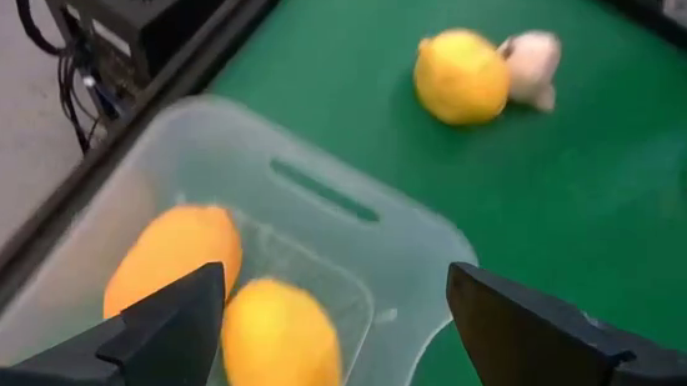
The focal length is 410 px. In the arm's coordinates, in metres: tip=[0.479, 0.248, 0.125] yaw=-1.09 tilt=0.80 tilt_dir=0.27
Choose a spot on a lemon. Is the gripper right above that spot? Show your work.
Lemon: pixel (460, 74)
Where the gripper would land: (291, 330)
Offset right in the picture ≈ 0.108 m
Offset up in the picture ≈ 0.162 m
Picture right, in the arm's axes = (cos(yaw), sin(yaw)) = (cos(-1.09), sin(-1.09)) = (0.462, -0.887)
Picture up, in the arm's axes = (-sin(yaw), cos(yaw)) = (0.887, 0.462)
Move = offset right × picture right + offset up × picture up = 0.108 × (0.462, -0.887) + 0.162 × (0.887, 0.462) = (0.194, -0.021) m
Goal = tip + move = (0.479, 0.248) + (0.194, -0.021) = (0.673, 0.227) m
Length of the move = √(0.194² + (-0.021)²) = 0.195 m
Lined up (within 0.02 m)? 0.195 ≥ 0.02, so no
